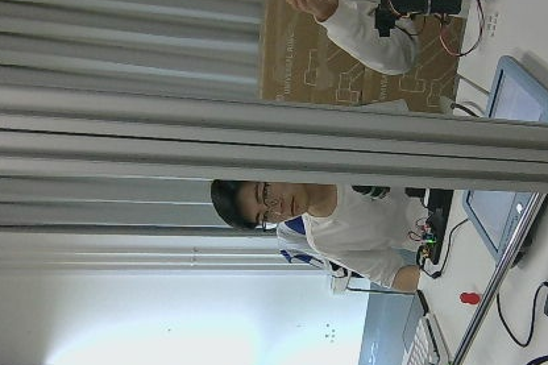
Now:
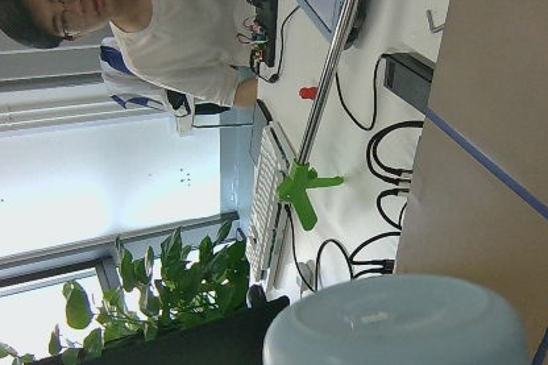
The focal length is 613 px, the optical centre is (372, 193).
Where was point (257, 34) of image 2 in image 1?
[427, 234]
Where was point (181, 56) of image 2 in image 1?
[355, 238]
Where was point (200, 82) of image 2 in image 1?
[367, 262]
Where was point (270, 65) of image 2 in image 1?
[435, 262]
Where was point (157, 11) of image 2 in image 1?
[341, 202]
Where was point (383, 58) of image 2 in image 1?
[546, 286]
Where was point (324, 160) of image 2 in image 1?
[476, 363]
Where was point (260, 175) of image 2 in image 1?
[409, 362]
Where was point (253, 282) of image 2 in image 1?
out of view
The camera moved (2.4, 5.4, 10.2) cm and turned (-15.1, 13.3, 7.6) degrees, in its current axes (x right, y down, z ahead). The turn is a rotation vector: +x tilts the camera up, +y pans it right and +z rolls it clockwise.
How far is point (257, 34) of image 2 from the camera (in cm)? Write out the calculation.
Same point in image 1: (427, 234)
Lens distortion: small
Without the rotation = (427, 234) rotated by (15.1, -13.3, -7.6) degrees = (277, 72)
Parallax in y = 72 - 34 = 38 px
Pixels from centre = 72 - 193 = -121 px
Depth = (focal length * move down - pixels from centre * move ahead) / parallax = (613 * 5.4 - (-121) * 10.2) / 38 = (3310.2 - (-1234.2)) / 38 = 4544.4 / 38 = 119.6 cm
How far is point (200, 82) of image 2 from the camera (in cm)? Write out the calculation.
Same point in image 1: (367, 262)
Lens distortion: small
Without the rotation = (367, 262) rotated by (15.1, -13.3, -7.6) degrees = (220, 109)
Parallax in y = 109 - 82 = 27 px
Pixels from centre = 109 - 193 = -84 px
Depth = (focal length * move down - pixels from centre * move ahead) / parallax = (613 * 5.4 - (-84) * 10.2) / 27 = (3310.2 - (-856.8)) / 27 = 4167 / 27 = 154.3 cm
